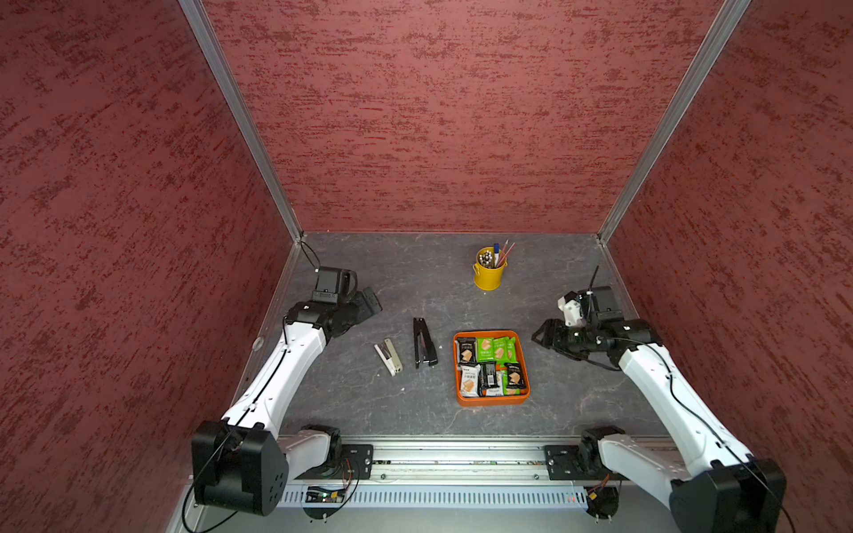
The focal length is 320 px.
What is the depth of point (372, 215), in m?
1.206
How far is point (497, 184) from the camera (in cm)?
110.1
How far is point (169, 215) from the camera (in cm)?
67.2
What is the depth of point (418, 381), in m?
0.881
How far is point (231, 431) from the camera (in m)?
0.414
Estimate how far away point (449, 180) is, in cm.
108.6
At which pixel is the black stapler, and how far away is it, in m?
(425, 353), 0.908 m
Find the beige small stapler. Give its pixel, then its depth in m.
(391, 360), 0.889 m
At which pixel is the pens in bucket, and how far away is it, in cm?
(495, 257), 104.0 cm
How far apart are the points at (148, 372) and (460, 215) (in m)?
0.955
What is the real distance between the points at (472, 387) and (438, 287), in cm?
36.2
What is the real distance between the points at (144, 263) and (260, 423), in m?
0.444
